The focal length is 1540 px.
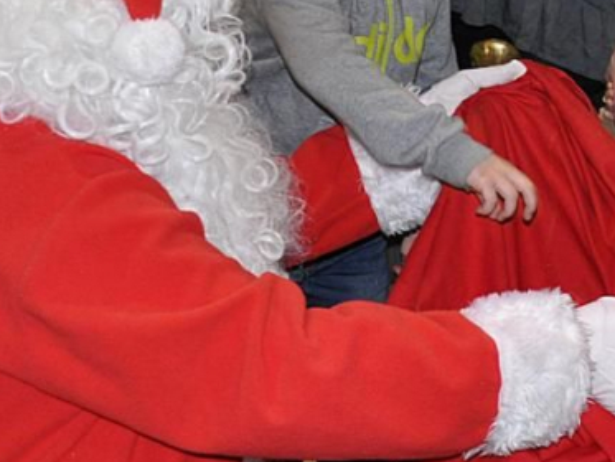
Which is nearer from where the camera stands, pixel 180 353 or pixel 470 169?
pixel 180 353

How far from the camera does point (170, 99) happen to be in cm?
183

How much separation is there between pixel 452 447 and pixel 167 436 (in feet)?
1.09

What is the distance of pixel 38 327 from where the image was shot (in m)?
1.67

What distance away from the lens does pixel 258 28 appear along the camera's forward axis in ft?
8.37

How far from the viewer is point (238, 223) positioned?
1973 mm

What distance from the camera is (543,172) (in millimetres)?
2415

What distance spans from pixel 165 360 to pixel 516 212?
877mm

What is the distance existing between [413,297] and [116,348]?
89 centimetres

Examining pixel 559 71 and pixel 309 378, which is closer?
pixel 309 378

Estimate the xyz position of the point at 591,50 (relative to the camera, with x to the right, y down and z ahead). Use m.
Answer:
(0.51, -0.33, 2.76)

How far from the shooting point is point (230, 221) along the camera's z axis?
196cm

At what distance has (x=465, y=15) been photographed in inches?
111

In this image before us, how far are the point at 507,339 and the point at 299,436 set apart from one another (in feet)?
0.97

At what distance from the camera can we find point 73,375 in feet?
5.54

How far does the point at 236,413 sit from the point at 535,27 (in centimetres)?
132

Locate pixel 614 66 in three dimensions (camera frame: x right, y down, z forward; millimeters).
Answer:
(537, -287, 2680)

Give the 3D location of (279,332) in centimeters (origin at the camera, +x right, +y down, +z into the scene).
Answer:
(-3, 11, 167)

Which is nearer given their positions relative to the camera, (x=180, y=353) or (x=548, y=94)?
(x=180, y=353)

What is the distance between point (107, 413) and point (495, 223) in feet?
2.93

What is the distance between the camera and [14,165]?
1.74m
